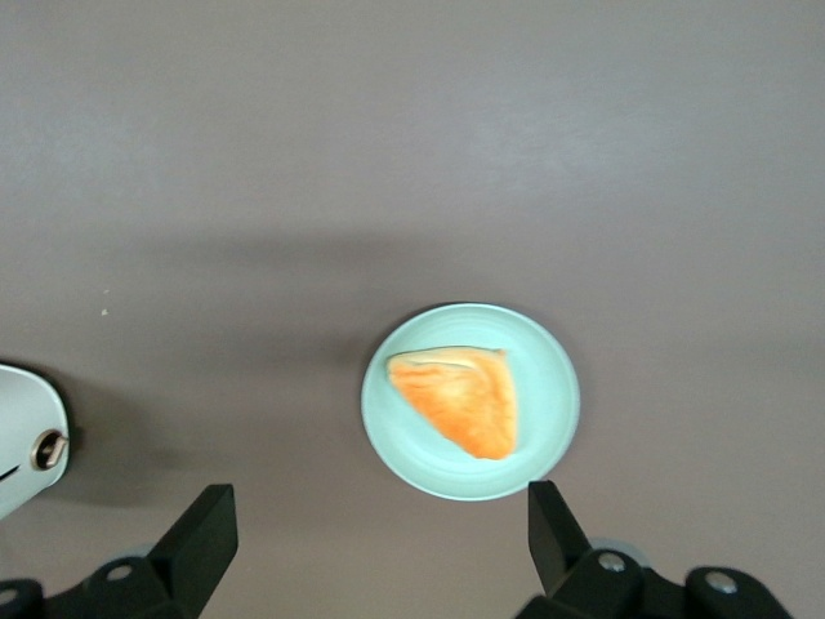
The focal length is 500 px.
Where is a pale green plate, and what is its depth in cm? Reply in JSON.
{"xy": [428, 461], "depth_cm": 49.0}
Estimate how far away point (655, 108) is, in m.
0.418
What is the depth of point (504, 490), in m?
0.488
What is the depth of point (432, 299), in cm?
46.6
